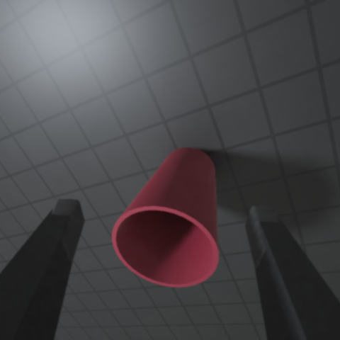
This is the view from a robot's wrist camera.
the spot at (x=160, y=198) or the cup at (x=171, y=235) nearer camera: spot at (x=160, y=198)
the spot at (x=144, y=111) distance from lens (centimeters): 26.3
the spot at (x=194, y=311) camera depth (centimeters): 40.2
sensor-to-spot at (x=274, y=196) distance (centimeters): 27.8
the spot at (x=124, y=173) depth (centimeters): 30.6
